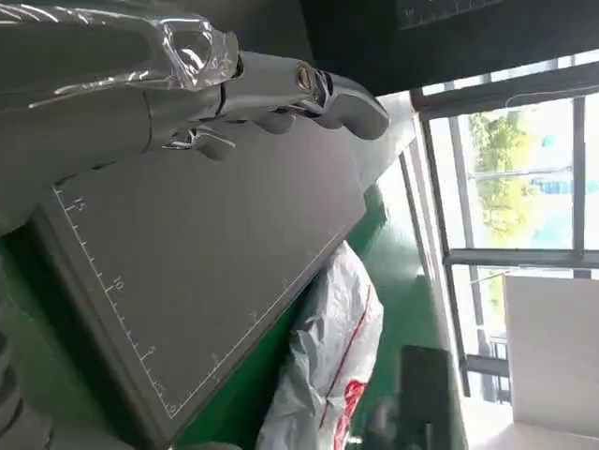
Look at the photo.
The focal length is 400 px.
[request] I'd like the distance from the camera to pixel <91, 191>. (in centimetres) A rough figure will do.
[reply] 23 cm
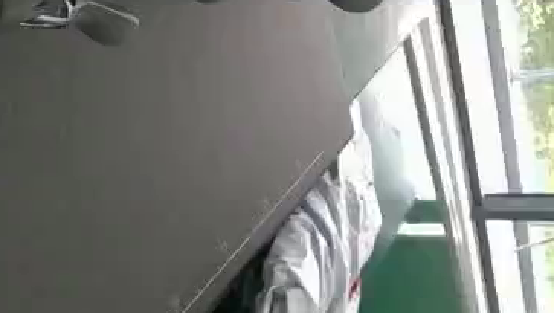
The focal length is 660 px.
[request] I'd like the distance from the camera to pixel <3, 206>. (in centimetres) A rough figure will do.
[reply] 25 cm
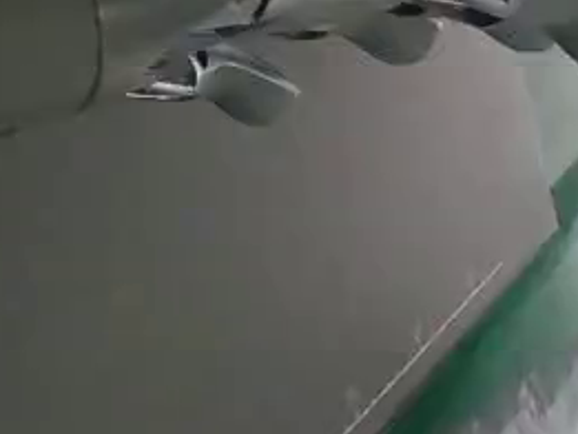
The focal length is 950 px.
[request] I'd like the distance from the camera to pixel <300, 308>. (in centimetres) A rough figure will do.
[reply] 34 cm
